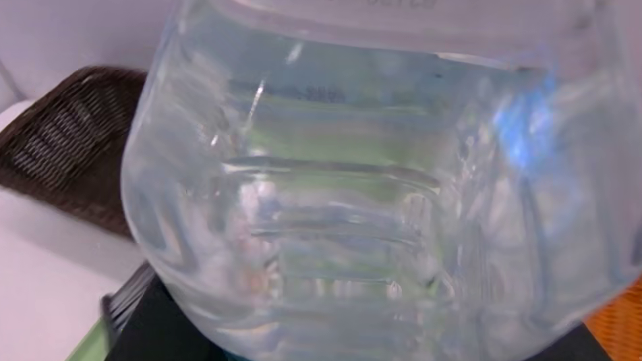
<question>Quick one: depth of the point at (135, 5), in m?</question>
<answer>0.468 m.</answer>
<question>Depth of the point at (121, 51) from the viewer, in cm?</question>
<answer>53.0 cm.</answer>
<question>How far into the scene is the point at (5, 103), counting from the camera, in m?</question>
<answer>0.676 m.</answer>
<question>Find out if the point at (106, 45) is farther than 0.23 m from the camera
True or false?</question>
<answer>True.</answer>
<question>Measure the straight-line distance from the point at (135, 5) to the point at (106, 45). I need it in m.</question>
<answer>0.094 m.</answer>
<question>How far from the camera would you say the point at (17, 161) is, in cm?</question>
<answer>47.3 cm.</answer>
